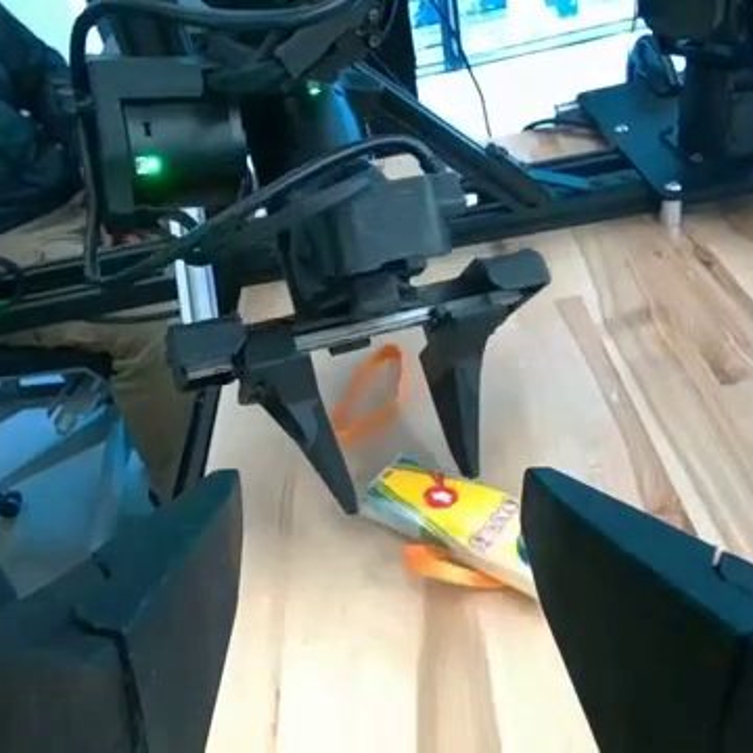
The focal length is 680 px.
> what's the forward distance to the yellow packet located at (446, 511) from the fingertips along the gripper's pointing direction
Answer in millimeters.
About 162 mm
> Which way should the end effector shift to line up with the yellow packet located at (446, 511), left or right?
Right
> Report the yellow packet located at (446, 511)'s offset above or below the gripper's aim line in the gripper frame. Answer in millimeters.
Down 105 mm
